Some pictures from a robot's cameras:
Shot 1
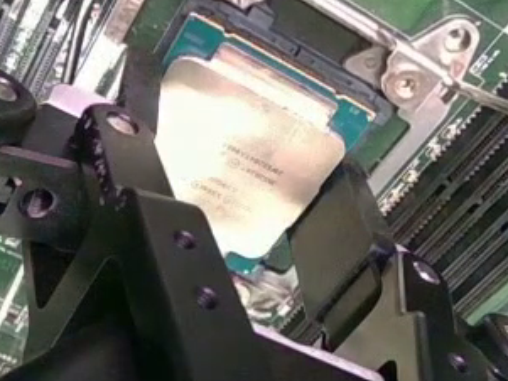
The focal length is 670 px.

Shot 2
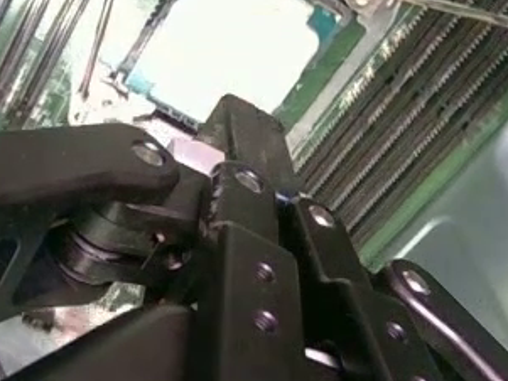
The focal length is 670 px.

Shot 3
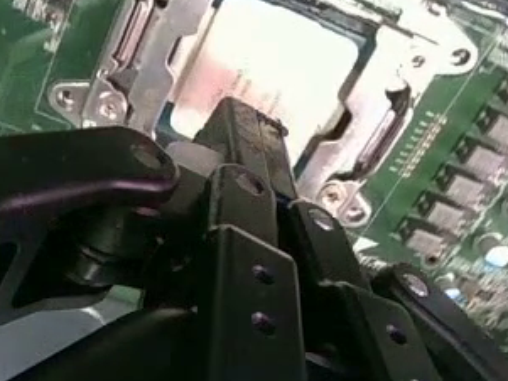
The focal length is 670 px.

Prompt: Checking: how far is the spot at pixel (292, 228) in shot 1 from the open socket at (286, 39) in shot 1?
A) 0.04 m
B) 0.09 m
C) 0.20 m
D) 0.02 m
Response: A

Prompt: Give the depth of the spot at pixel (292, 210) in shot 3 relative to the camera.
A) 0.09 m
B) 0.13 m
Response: B

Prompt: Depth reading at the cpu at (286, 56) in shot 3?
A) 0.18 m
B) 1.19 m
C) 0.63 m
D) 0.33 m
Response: A

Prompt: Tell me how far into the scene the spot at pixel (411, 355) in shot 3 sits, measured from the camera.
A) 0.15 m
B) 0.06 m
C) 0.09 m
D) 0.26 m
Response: C

